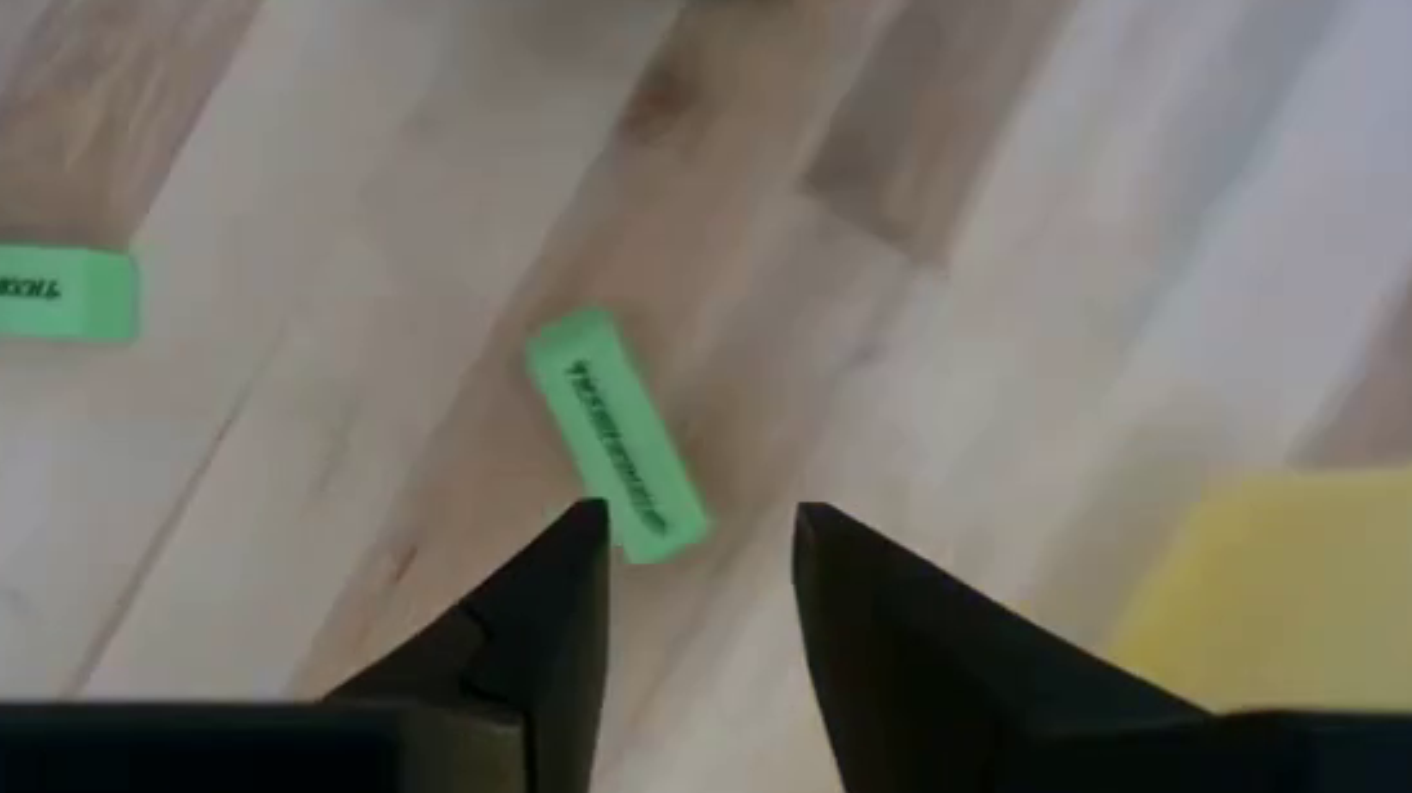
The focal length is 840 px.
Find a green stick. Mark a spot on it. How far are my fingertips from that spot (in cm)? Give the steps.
Where the fingertips would meet: pixel (705, 533), depth ≈ 10.9 cm
Green stick: pixel (611, 431), depth ≈ 18.1 cm
Forward = object depth − fingertip depth = 18.1 − 10.9 = 7.2 cm
Right of the fingertips ≈ -1.3 cm
Down from the fingertips ≈ -1.0 cm
Straight-line distance = √(forward² + right² + down²) = √(7.2² + (-1.3)² + (-1.0)²) = 7.4 cm
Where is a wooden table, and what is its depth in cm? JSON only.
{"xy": [1011, 184], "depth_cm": 19.2}
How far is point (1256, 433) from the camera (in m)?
0.190
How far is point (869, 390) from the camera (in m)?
0.194
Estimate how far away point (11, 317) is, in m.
0.190
